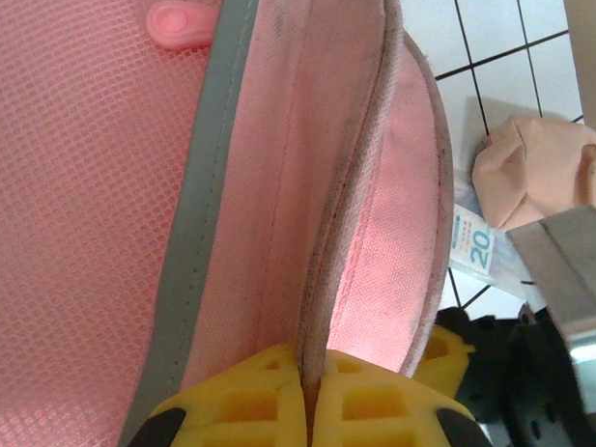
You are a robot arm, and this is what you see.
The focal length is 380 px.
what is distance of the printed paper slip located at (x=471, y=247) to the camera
0.352 m

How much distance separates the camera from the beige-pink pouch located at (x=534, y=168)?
0.336 m

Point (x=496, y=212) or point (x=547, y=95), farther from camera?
point (x=547, y=95)

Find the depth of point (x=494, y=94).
0.368 m

